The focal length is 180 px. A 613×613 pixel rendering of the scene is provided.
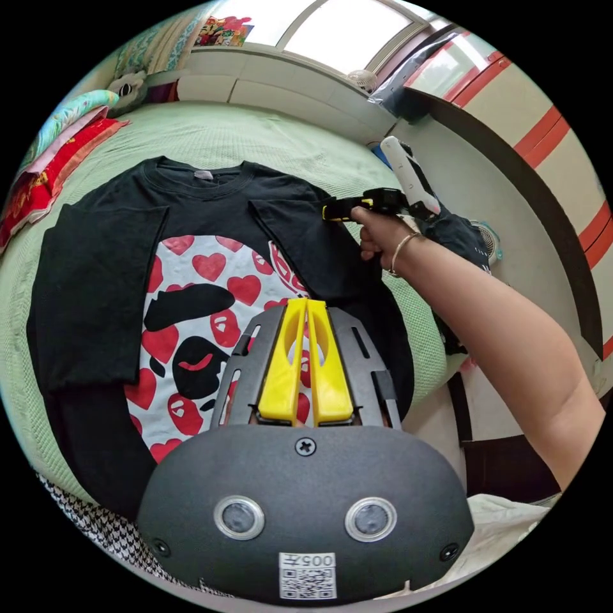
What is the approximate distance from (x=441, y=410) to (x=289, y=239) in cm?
192.1

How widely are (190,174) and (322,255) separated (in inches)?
13.38

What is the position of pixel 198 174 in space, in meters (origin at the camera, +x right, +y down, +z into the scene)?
(-0.237, -0.291, 0.273)

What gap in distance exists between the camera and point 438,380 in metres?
0.410

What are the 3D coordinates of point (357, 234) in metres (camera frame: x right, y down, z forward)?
(0.126, -0.201, 0.435)

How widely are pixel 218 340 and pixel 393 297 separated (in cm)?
35.7

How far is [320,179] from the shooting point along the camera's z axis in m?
0.501

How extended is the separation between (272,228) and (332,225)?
15.1cm

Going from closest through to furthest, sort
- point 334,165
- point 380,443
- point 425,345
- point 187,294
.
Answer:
1. point 380,443
2. point 187,294
3. point 425,345
4. point 334,165

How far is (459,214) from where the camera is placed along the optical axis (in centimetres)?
113.0

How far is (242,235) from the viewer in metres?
0.289

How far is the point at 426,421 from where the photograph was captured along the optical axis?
45.01 inches

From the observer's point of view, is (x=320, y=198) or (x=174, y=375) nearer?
(x=174, y=375)

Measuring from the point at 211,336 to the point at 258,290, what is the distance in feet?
0.326

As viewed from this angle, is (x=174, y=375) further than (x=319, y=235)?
No

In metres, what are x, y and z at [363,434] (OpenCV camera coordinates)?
(0.018, 0.041, 0.050)

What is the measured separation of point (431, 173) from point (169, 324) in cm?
219.0

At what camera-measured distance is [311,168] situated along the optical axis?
525mm

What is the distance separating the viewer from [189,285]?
21.8 cm

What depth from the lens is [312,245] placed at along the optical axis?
1.163ft

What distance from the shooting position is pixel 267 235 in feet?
1.043

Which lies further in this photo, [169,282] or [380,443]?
[169,282]

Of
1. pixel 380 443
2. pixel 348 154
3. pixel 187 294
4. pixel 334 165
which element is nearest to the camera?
pixel 380 443
